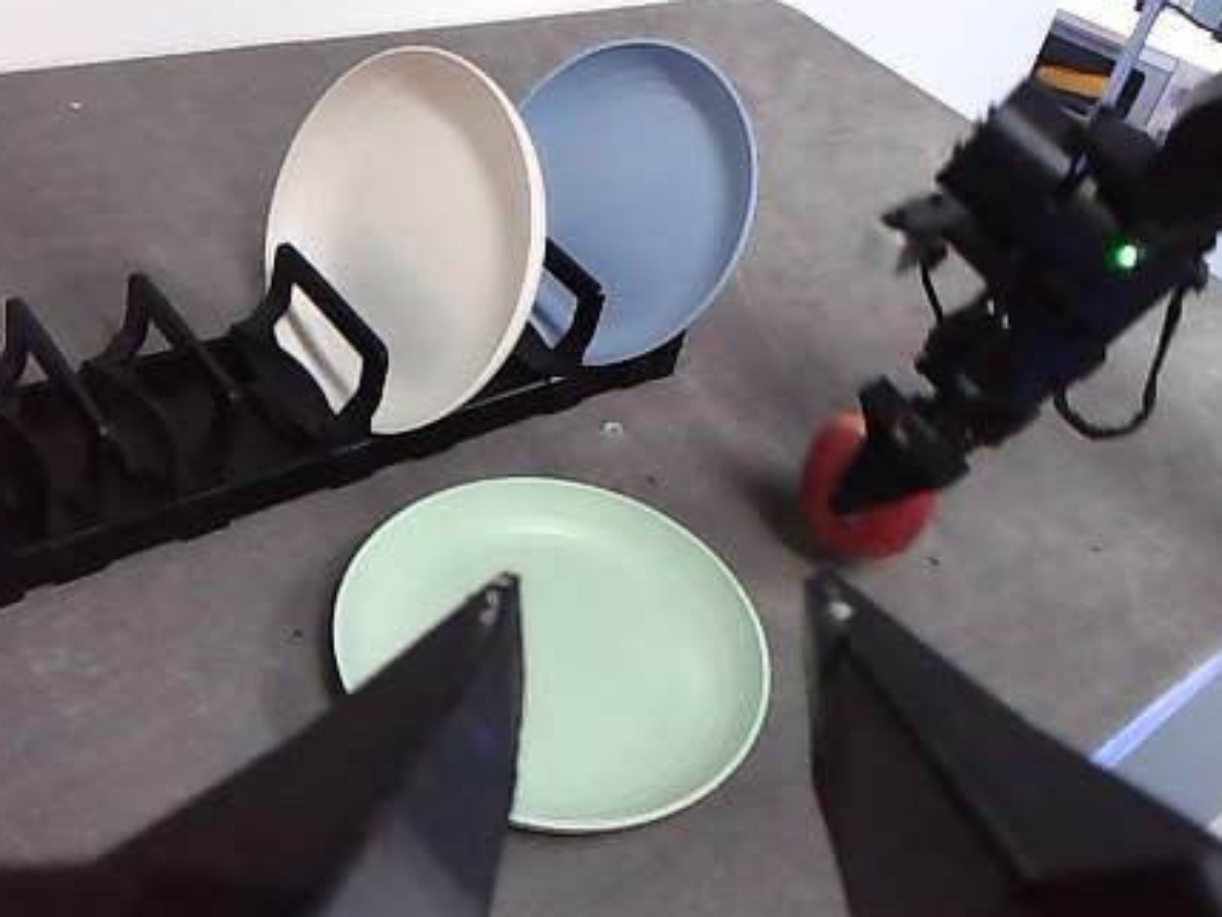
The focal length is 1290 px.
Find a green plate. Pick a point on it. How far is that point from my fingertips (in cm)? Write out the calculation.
Where the fingertips would meet: pixel (676, 664), depth ≈ 12.3 cm
Green plate: pixel (649, 672), depth ≈ 60.6 cm
Ahead = object depth − fingertip depth = 60.6 − 12.3 = 48.3 cm
Right of the fingertips ≈ -0.9 cm
Down from the fingertips ≈ 12.0 cm
Distance = √(ahead² + right² + down²) = √(48.3² + (-0.9)² + 12.0²) = 49.8 cm
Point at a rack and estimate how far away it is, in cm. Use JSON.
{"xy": [69, 467], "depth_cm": 61.1}
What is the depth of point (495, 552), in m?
0.64
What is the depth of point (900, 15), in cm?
155.1
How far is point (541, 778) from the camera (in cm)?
55.1
